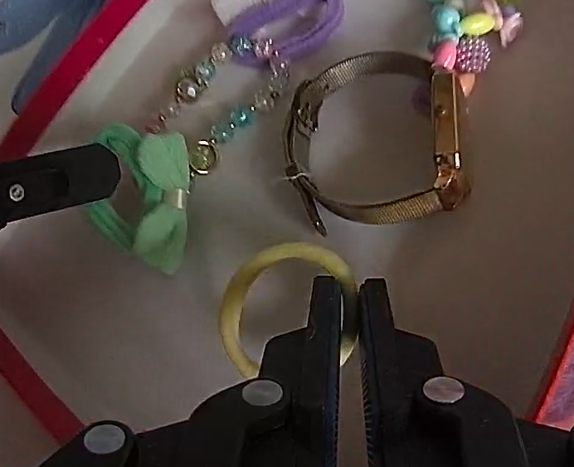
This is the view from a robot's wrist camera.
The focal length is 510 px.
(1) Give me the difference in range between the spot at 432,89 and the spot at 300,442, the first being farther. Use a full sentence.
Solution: Taking the spot at 300,442 as the reference, the spot at 432,89 is farther away by 59 mm.
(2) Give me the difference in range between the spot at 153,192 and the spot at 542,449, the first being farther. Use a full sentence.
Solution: Taking the spot at 542,449 as the reference, the spot at 153,192 is farther away by 86 mm.
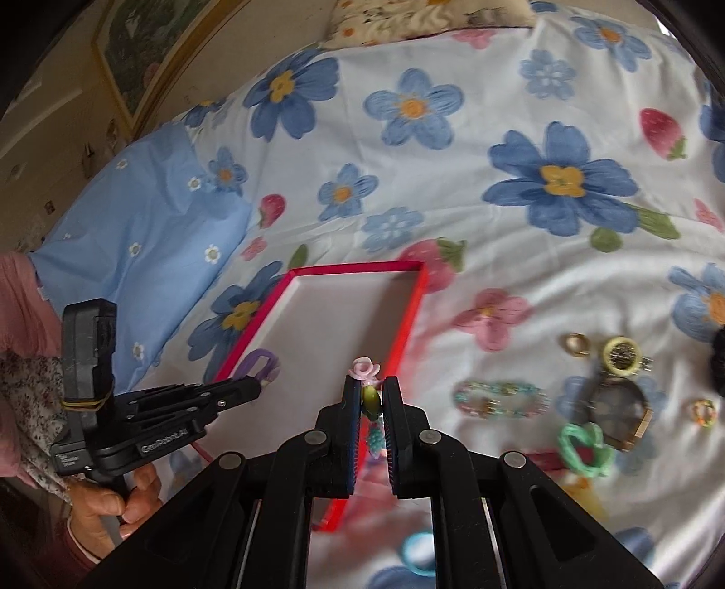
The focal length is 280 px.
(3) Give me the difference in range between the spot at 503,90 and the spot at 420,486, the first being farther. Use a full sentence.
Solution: Taking the spot at 420,486 as the reference, the spot at 503,90 is farther away by 274 mm.
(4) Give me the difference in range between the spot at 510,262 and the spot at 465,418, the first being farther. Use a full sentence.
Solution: Taking the spot at 465,418 as the reference, the spot at 510,262 is farther away by 95 mm.
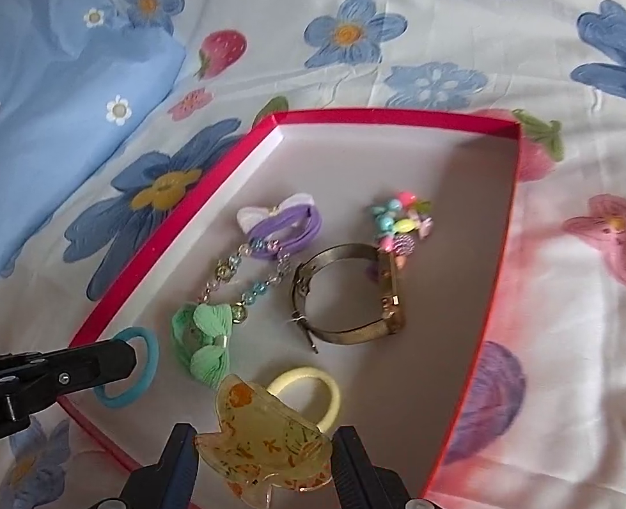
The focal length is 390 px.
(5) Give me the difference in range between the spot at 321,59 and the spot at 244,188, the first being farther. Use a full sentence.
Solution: Taking the spot at 244,188 as the reference, the spot at 321,59 is farther away by 176 mm.
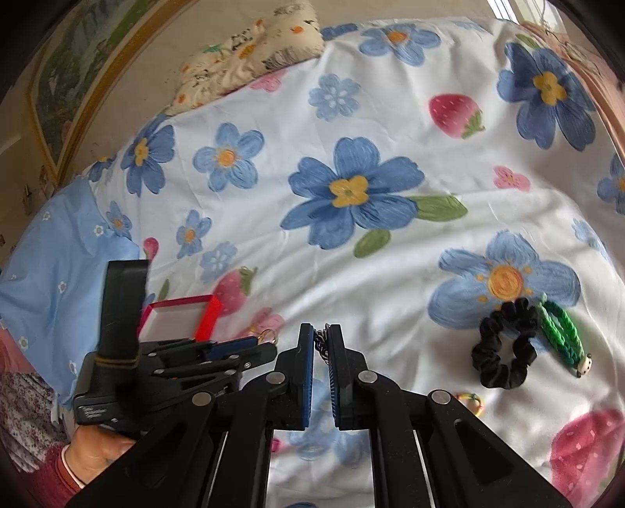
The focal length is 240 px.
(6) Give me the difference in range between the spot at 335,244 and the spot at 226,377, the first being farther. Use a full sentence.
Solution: Taking the spot at 226,377 as the reference, the spot at 335,244 is farther away by 219 mm.
